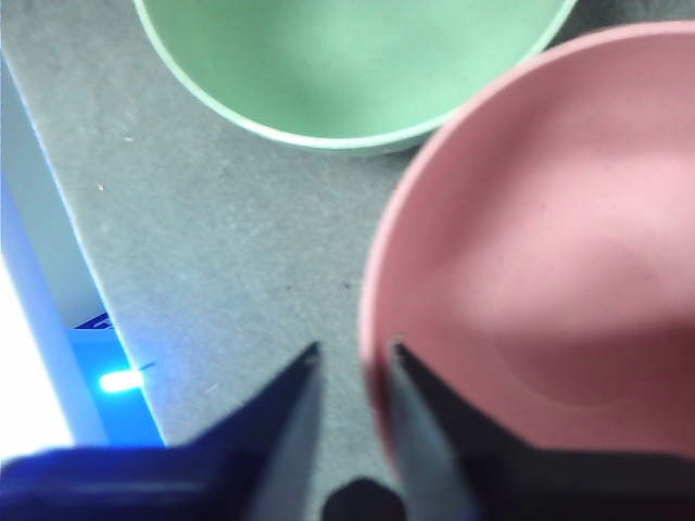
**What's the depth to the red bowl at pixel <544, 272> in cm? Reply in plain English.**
The camera depth at the red bowl at pixel <544, 272> is 17.8 centimetres.

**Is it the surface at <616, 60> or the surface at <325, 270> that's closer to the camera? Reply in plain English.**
Of the surface at <616, 60> and the surface at <325, 270>, the shallower in depth is the surface at <616, 60>.

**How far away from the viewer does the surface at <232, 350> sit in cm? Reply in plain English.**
Relative to the camera, the surface at <232, 350> sits at a depth of 22.1 centimetres.

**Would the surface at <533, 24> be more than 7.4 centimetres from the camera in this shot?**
yep

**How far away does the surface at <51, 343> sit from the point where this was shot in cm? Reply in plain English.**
The camera depth at the surface at <51, 343> is 23.8 centimetres.

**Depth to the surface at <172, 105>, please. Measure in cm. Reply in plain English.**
The camera is separated from the surface at <172, 105> by 23.1 centimetres.

